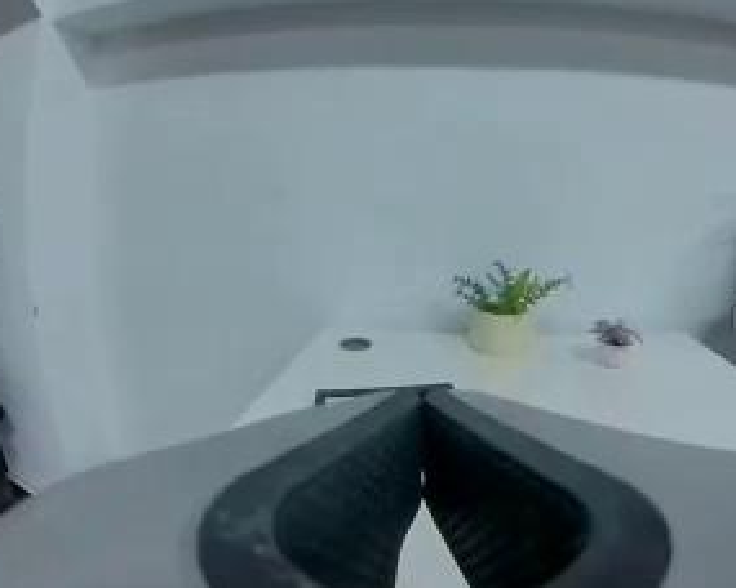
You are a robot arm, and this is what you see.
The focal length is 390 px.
Q1. If you measured from the camera, would the point at (404,308) or the point at (497,287) be closer?
A1. The point at (497,287) is in front.

Q2. Quick one: depth of the pale pot at pixel (499,336)?
A2. 70.7 cm or so.

Q3. Which one is closer to the lens, the point at (621,403) or the point at (197,199), in this image?
A3. The point at (621,403) is closest.

